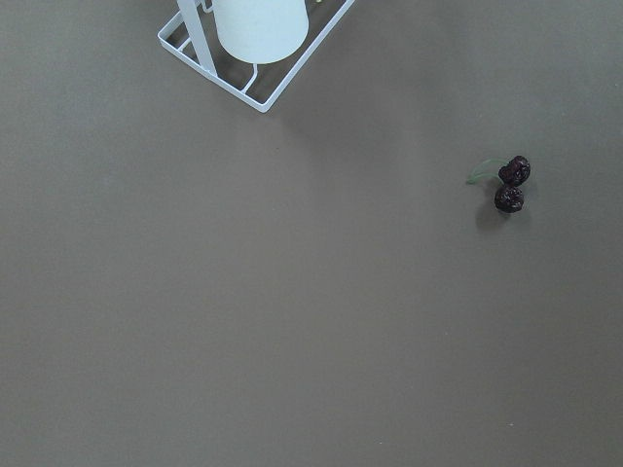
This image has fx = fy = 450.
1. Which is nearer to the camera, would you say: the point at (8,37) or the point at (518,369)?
The point at (518,369) is nearer the lens.
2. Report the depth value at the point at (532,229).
It's about 424 mm away.
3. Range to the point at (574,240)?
I'd say 422 mm.
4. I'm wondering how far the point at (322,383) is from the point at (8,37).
Roughly 466 mm in a straight line.
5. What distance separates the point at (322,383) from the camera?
Roughly 388 mm.
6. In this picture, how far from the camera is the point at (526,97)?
About 455 mm from the camera.
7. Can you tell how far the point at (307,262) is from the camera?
Roughly 412 mm from the viewpoint.
